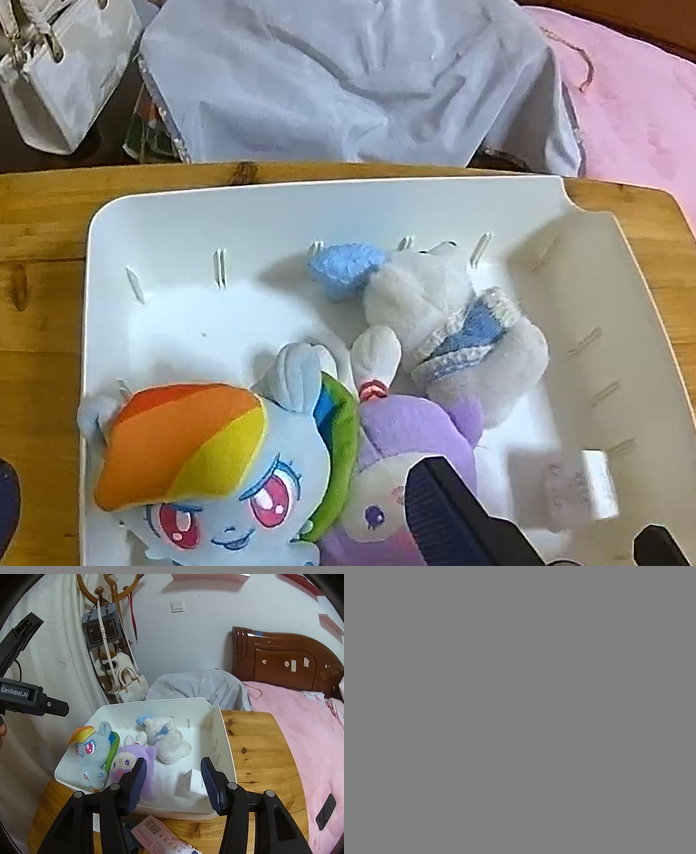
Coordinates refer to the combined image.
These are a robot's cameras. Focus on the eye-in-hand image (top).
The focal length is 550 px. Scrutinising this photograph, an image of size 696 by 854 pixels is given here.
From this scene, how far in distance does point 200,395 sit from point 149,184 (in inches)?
9.55

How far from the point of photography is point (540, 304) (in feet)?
1.185

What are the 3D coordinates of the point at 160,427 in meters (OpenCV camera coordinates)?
(-0.065, 0.051, 0.179)

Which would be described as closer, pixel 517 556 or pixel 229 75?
pixel 517 556

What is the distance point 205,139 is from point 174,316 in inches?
11.04

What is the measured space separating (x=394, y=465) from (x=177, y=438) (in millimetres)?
106

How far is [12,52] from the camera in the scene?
45.1 centimetres

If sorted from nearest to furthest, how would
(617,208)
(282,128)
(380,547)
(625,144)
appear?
1. (380,547)
2. (617,208)
3. (282,128)
4. (625,144)

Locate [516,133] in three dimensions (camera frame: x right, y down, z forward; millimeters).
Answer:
(212, -179, 630)

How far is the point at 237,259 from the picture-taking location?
1.084 feet

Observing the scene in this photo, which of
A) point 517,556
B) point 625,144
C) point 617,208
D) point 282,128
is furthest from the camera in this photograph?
point 625,144

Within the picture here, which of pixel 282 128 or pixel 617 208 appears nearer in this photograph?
pixel 617 208

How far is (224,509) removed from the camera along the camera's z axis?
18.2 centimetres

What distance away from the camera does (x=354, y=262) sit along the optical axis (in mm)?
304

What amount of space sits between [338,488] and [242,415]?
0.212 ft

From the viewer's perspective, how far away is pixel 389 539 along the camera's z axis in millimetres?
231

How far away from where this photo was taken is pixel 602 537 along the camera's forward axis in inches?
10.80

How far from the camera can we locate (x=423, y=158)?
614 mm

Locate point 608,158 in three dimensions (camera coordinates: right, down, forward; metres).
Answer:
(0.352, -0.162, 0.652)

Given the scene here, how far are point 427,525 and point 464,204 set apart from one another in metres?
0.262

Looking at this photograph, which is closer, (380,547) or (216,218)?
(380,547)

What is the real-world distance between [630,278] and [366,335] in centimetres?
15.8

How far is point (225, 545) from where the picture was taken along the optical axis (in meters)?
0.187
